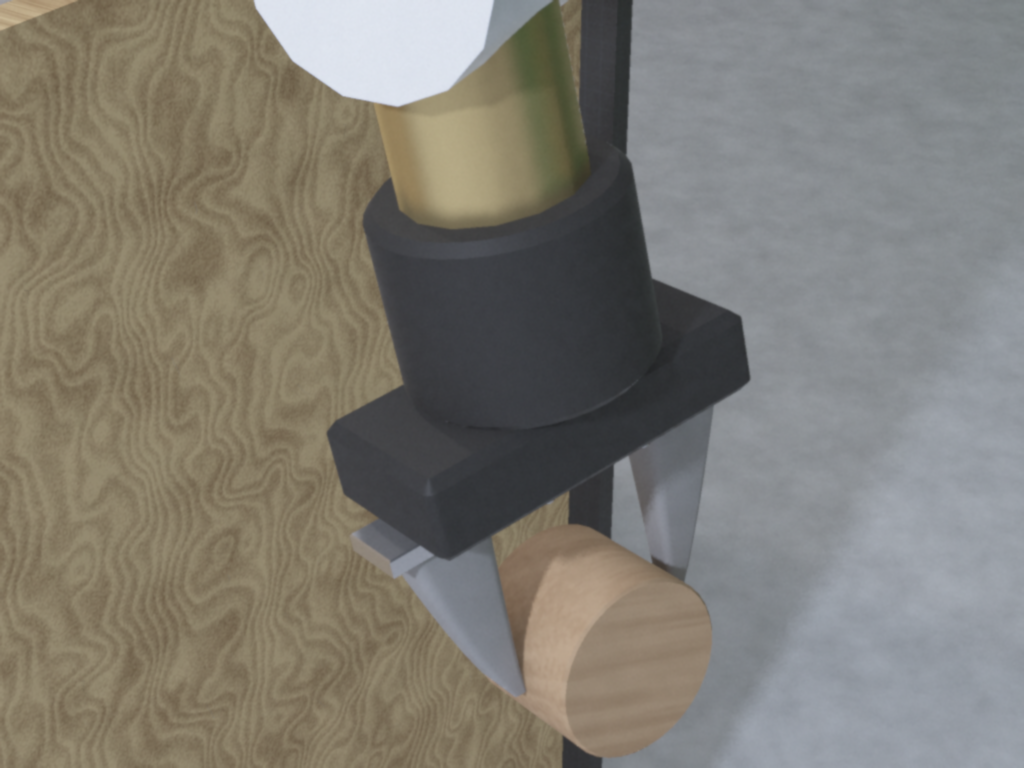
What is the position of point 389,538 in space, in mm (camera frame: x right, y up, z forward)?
(-33, -41, 512)

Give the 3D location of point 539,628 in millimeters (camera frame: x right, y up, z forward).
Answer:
(8, -70, 549)

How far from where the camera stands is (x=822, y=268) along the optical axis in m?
2.555

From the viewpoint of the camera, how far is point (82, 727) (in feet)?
2.811

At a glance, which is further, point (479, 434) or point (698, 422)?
point (698, 422)

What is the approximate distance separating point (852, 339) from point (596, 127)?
3.717ft

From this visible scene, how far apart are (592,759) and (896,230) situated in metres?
1.248

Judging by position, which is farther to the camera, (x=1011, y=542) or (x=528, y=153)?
(x=1011, y=542)

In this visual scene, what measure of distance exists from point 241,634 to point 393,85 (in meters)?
0.540

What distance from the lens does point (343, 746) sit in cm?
105.5

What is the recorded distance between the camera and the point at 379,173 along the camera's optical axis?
918 mm

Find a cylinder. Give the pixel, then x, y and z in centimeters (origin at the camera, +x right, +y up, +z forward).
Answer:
(603, 639), at (2.6, -7.2, 54.2)

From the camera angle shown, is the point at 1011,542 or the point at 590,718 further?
the point at 1011,542

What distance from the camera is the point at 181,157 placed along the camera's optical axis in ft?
2.613

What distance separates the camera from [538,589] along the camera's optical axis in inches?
21.87

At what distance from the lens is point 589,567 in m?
0.555

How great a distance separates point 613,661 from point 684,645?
0.027m

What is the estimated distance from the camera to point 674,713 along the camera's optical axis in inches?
22.44
